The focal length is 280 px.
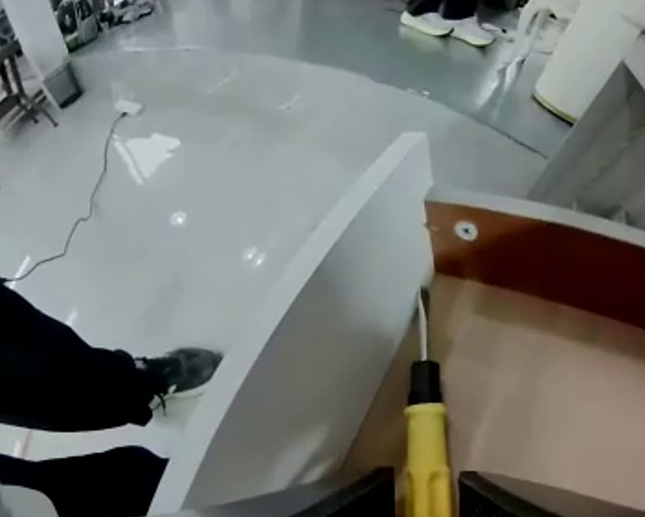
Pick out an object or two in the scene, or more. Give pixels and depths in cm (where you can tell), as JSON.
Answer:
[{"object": "open drawer", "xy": [625, 396]}, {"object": "yellow-handled screwdriver", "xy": [429, 516], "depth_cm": 6.7}]

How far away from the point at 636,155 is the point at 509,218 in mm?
666

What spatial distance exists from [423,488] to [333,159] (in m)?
0.980

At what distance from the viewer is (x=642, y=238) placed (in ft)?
0.210

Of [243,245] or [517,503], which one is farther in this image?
[243,245]

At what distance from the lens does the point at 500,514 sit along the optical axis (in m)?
0.043

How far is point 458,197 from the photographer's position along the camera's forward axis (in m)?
0.116

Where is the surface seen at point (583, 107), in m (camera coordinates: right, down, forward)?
(0.828, -0.615, 0.680)

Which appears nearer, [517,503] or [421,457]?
[517,503]

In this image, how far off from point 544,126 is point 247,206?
0.993m

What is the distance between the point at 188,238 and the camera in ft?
2.874

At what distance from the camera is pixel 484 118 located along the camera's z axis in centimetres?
74.0

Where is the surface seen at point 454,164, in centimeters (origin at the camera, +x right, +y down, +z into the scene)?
(40.0, -32.3, 83.6)

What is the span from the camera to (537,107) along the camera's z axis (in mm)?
798

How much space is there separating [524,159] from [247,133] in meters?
0.945

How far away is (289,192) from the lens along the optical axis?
35.81 inches

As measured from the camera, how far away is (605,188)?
453 millimetres

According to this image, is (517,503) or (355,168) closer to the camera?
(517,503)
